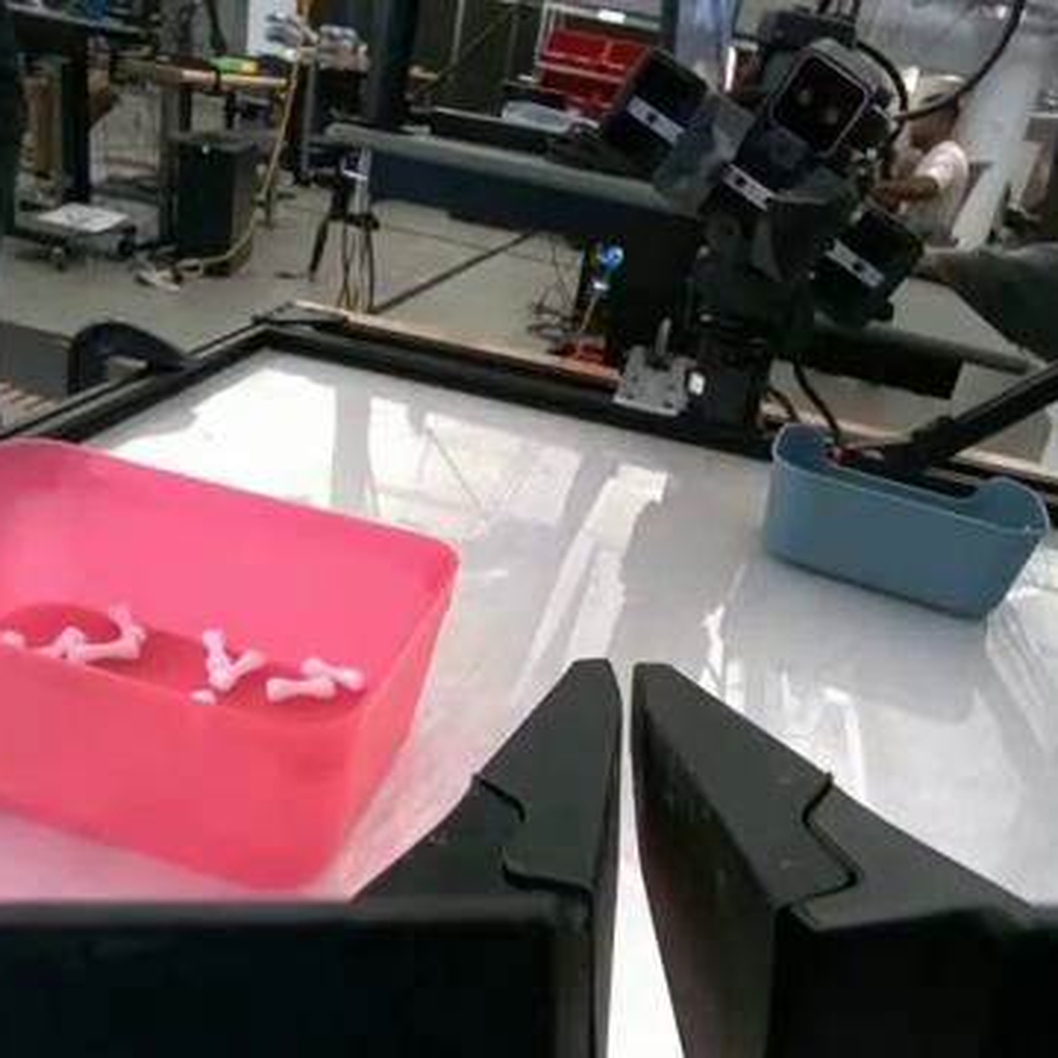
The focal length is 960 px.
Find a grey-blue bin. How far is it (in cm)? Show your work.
Location: (921, 545)
Edges: (771, 490), (1026, 559)
Span in pixels = sqrt((1026 - 771)^2 + (559 - 490)^2) = 264 px
Real span: about 13.8 cm
Distance = focal length * real span / span in pixels = 960 * 13.8 / 264 = 50.2 cm
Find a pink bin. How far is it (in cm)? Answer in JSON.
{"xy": [39, 533], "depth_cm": 37.1}
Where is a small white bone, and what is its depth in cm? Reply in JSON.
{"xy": [280, 689], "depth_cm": 35.2}
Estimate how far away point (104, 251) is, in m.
4.228
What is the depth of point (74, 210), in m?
4.333
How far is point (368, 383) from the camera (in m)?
0.714
